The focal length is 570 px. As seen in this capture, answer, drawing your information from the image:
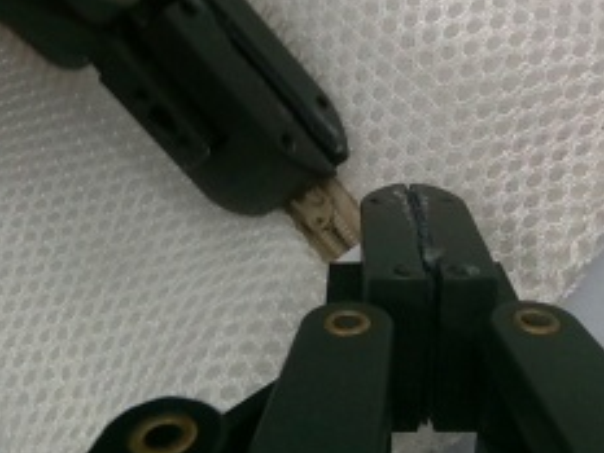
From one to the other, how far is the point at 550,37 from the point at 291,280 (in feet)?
0.20

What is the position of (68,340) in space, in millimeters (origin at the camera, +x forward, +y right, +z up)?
(109, -42, -21)

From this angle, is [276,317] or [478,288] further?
[276,317]

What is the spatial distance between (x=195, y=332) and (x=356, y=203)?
0.118ft

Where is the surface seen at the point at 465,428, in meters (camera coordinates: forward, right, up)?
(0.076, 0.023, -0.028)

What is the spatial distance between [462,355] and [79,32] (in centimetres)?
7.7

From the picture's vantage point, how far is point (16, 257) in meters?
0.12

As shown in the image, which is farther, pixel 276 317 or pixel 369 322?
pixel 276 317

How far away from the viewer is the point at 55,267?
0.387 ft

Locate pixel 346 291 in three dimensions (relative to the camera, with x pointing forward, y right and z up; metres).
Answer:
(0.084, 0.007, -0.010)

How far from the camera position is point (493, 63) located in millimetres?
94

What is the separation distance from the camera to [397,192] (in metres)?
0.10

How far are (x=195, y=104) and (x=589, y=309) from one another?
0.262 feet

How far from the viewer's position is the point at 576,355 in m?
0.06

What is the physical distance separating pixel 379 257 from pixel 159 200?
56mm

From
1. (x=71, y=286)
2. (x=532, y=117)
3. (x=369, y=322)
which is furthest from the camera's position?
(x=71, y=286)

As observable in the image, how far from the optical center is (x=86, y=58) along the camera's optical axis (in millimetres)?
97

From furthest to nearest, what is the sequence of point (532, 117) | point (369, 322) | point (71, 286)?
point (71, 286), point (532, 117), point (369, 322)

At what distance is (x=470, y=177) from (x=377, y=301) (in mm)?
34

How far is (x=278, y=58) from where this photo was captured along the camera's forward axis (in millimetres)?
110

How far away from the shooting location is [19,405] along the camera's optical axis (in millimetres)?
106

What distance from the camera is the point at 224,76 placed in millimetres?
98

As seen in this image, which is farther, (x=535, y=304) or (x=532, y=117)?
(x=532, y=117)
